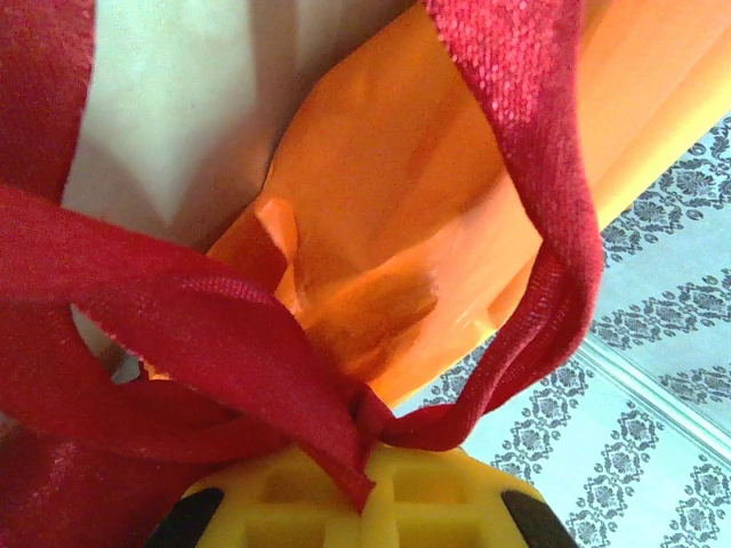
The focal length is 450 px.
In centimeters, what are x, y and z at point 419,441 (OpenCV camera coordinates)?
(1.0, 2.7, 7.5)

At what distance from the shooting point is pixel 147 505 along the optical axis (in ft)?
0.231

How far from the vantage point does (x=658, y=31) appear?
6.4 cm

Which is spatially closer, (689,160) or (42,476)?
(42,476)

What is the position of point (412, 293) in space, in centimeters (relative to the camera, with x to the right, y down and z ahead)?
(0.9, 0.3, 7.3)

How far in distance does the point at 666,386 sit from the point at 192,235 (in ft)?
2.687

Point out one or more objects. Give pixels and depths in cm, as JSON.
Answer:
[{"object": "ribbon", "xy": [230, 331], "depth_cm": 5.4}]

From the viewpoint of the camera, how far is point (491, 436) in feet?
2.237

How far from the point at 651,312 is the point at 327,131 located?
2.172 feet

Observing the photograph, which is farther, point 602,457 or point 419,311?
point 602,457

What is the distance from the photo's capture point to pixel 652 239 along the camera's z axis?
50.7cm

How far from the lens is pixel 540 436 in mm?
691

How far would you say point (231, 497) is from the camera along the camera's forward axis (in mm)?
62

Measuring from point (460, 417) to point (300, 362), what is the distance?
2.6cm

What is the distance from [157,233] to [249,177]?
0.026m

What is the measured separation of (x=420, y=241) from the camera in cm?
6.7

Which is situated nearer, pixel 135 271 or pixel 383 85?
pixel 135 271

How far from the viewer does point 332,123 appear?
0.075 meters
